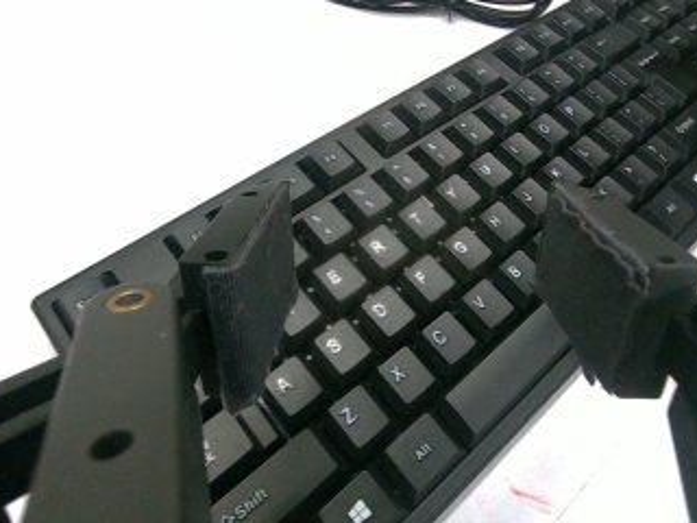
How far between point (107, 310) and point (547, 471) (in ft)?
0.46

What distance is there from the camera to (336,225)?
166 mm

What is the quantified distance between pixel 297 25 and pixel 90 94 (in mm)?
107

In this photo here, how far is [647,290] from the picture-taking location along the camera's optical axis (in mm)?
73

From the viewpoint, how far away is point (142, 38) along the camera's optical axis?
24.1cm

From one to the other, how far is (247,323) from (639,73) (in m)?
0.23

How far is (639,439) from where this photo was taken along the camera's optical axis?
0.508ft

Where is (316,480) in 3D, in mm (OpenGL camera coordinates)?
(-8, -60, -130)

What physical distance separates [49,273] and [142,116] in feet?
0.26

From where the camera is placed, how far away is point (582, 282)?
9.1cm

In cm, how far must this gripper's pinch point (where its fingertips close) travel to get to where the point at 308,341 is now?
5.9

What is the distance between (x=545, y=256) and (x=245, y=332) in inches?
2.69

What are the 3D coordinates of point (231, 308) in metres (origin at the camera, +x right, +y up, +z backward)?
(-0.019, -0.008, -0.080)

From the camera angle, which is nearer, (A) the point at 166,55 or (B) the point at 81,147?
(B) the point at 81,147

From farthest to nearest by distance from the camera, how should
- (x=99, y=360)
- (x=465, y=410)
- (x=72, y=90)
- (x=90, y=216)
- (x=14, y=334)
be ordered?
1. (x=72, y=90)
2. (x=90, y=216)
3. (x=14, y=334)
4. (x=465, y=410)
5. (x=99, y=360)

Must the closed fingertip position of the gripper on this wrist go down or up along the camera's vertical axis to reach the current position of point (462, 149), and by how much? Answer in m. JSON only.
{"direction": "up", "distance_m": 0.041}

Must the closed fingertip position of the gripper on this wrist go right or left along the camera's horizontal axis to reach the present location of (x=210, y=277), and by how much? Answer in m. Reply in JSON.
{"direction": "left", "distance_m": 0.035}

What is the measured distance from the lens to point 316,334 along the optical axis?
0.15m

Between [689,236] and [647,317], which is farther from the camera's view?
[689,236]

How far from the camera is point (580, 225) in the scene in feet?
0.30

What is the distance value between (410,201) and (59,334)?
4.80 inches

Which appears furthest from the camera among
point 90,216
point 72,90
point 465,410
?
point 72,90

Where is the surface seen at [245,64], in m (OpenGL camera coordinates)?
(-0.050, 0.097, -0.236)

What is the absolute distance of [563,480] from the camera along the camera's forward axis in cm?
14.8

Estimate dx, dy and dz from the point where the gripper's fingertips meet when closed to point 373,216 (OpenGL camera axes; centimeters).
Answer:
(-0.4, 1.1, -6.2)

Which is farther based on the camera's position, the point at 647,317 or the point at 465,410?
the point at 465,410

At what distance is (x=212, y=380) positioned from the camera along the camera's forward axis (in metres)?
0.09
